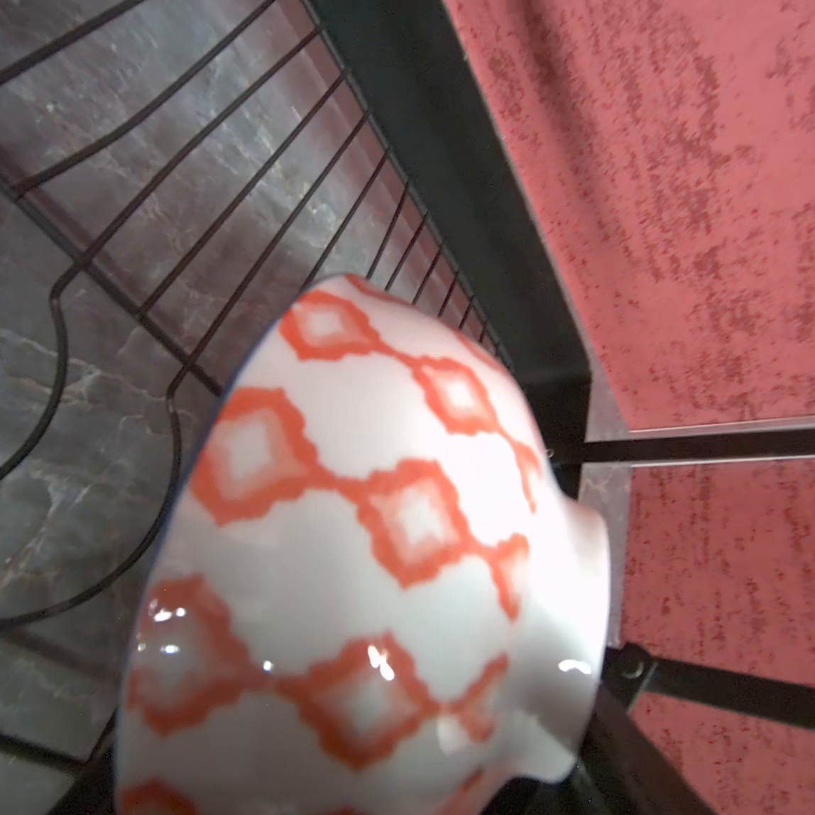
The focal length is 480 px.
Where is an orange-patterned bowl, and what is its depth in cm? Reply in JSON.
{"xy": [358, 552], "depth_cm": 5.8}
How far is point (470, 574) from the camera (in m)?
0.062
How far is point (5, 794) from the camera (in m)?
0.117
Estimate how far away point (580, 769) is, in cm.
6.7
